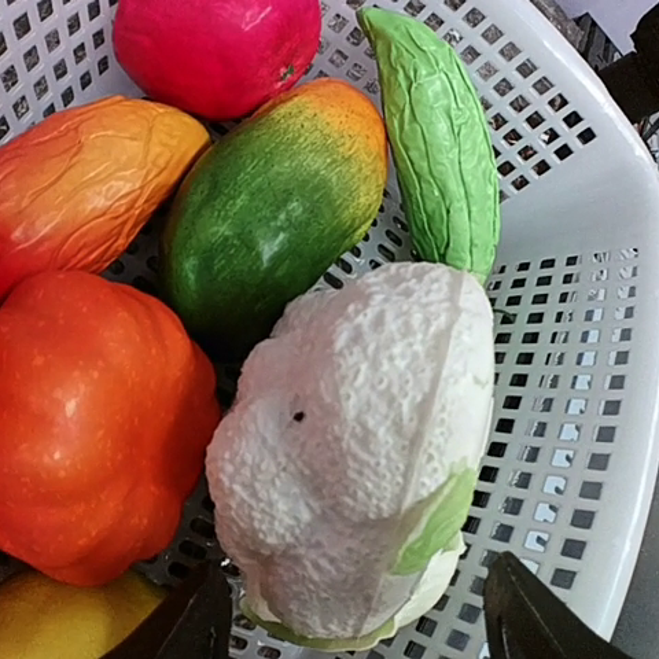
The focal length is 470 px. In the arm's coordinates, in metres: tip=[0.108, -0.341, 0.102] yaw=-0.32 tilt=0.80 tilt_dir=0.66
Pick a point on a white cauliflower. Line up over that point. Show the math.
White cauliflower: at (346, 452)
Where the gripper would land: (359, 581)
Gap right in the picture ~ -0.010 m
Gap up in the picture ~ 0.029 m
Picture right, in the arm's axes = (cos(yaw), sin(yaw)) = (cos(-0.32), sin(-0.32)) = (0.949, -0.315)
Picture up, in the arm's axes = (-sin(yaw), cos(yaw)) = (0.315, 0.949)
Move = gap right * picture right + gap up * picture up = -0.010 * (0.949, -0.315) + 0.029 * (0.315, 0.949) = (0.000, 0.031) m
Target = tip + move = (0.108, -0.341) + (0.000, 0.031) = (0.108, -0.310) m
Length of the move = sqrt(0.000**2 + 0.031**2) = 0.031 m
Lined up before the move (within 0.02 m)? 0.031 >= 0.02, so no
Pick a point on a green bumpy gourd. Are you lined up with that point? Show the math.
Green bumpy gourd: at (437, 126)
Where the gripper would land: (359, 581)
Gap right in the picture ~ 0.047 m
Gap up in the picture ~ 0.140 m
Picture right, in the arm's axes = (cos(yaw), sin(yaw)) = (cos(-0.32), sin(-0.32)) = (0.949, -0.315)
Picture up, in the arm's axes = (-sin(yaw), cos(yaw)) = (0.315, 0.949)
Move = gap right * picture right + gap up * picture up = 0.047 * (0.949, -0.315) + 0.140 * (0.315, 0.949) = (0.089, 0.118) m
Target = tip + move = (0.108, -0.341) + (0.089, 0.118) = (0.197, -0.223) m
Length of the move = sqrt(0.089**2 + 0.118**2) = 0.148 m
Lined up (within 0.02 m)? 0.148 >= 0.02, so no
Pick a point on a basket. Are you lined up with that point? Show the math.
Basket: at (584, 282)
Where the gripper would land: (359, 581)
Gap right in the picture ~ 0.128 m
Gap up in the picture ~ 0.094 m
Picture right, in the arm's axes = (cos(yaw), sin(yaw)) = (cos(-0.32), sin(-0.32)) = (0.949, -0.315)
Picture up, in the arm's axes = (-sin(yaw), cos(yaw)) = (0.315, 0.949)
Move = gap right * picture right + gap up * picture up = 0.128 * (0.949, -0.315) + 0.094 * (0.315, 0.949) = (0.151, 0.049) m
Target = tip + move = (0.108, -0.341) + (0.151, 0.049) = (0.259, -0.292) m
Length of the move = sqrt(0.151**2 + 0.049**2) = 0.159 m
Lined up (within 0.02 m)? 0.159 >= 0.02, so no
